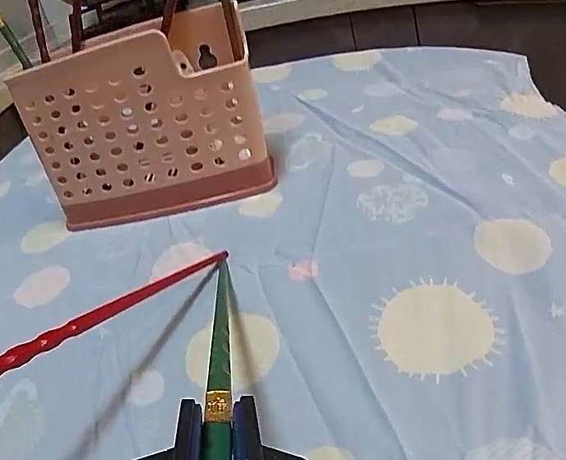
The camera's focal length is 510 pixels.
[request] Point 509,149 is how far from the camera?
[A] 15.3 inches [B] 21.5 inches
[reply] A
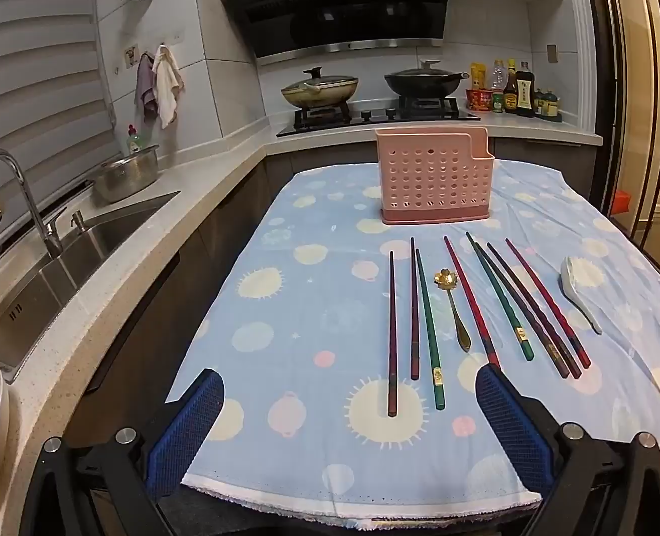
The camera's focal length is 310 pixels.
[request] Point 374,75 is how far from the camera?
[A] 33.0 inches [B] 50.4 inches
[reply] B
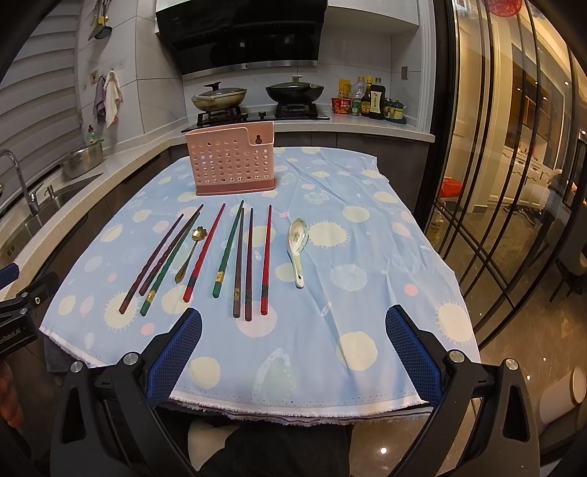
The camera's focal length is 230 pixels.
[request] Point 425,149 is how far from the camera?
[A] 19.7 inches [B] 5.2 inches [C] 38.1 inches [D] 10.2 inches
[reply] C
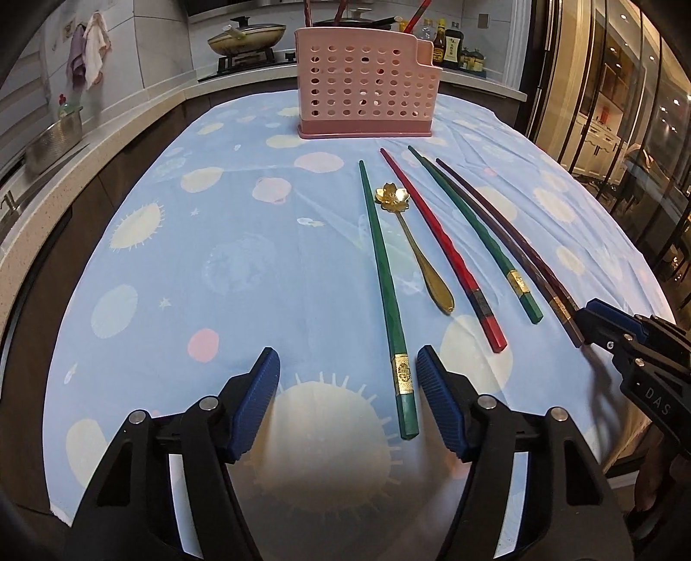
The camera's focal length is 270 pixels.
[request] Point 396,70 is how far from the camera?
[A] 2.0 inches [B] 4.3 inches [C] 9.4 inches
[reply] C
